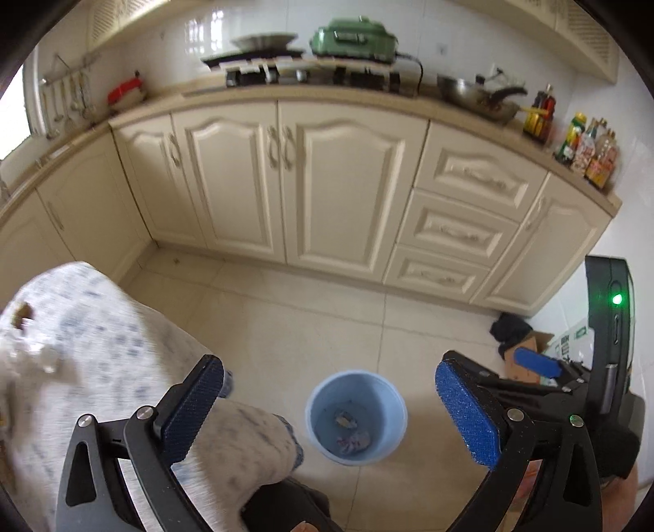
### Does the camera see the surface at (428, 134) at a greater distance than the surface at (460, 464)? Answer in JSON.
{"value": false}

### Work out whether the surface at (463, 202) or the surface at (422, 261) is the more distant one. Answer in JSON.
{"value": "surface at (422, 261)"}

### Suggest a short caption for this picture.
Wide-angle view of a cream kitchen

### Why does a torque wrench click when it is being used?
The click signals that the set tightness has been reached, so the user knows to stop turning.

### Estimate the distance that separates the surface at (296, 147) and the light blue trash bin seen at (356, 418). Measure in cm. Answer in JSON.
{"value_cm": 85.1}

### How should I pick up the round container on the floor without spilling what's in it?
Grip it firmly by the rim and keep it upright as you lift.

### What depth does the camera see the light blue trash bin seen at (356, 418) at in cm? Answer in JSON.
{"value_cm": 75.9}

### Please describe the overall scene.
This is a kitchen seen from above through a wide-angle lens, with cream cabinets along the walls and pale tiles on the floor. Cookware and bottles sit on the countertop, and a patterned cloth covers a surface at the lower left. Black gripper parts with blue pads reach in from the bottom and right.

